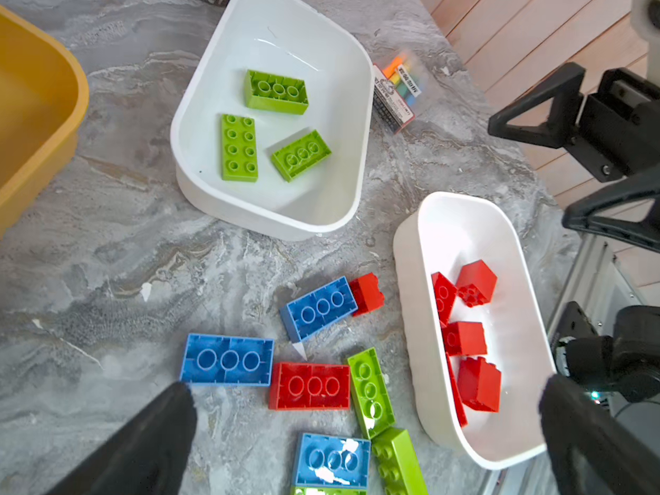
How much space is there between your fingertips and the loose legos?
21.6 centimeters

